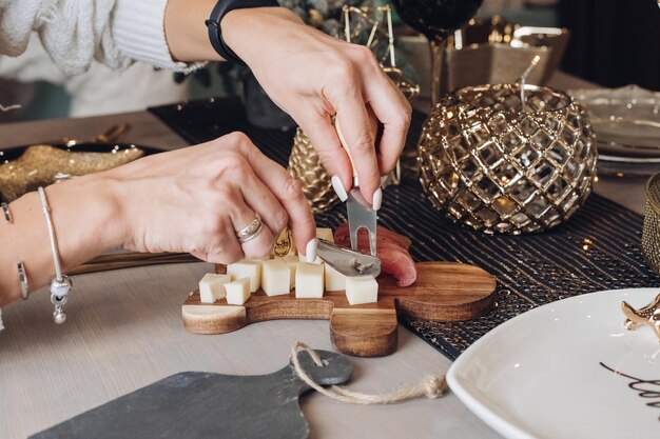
| point-to-point distance the gold pineapple ornament at (311,174)–the gold faceted ornament at (508,158) | 0.171 m |
| farther item, the cheese fork vs the gold pineapple ornament at (311,174) | the gold pineapple ornament |
| estimated depth of the silver bracelet at (59,277) | 0.905 m |
| distance camera to the gold faceted ornament at (508,158) | 1.042 m |
